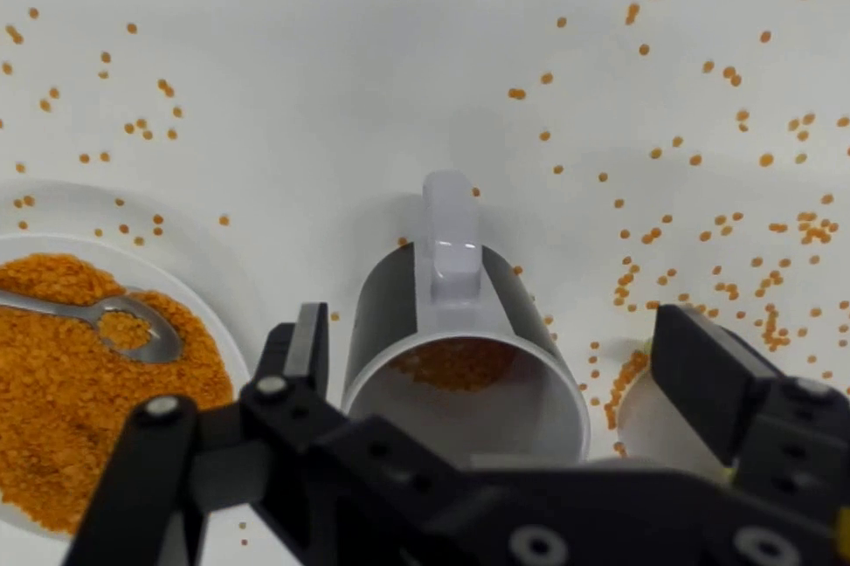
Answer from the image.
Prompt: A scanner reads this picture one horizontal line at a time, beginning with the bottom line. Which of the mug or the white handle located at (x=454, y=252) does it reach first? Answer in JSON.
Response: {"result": "the mug"}

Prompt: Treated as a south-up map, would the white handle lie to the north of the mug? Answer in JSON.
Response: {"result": "no"}

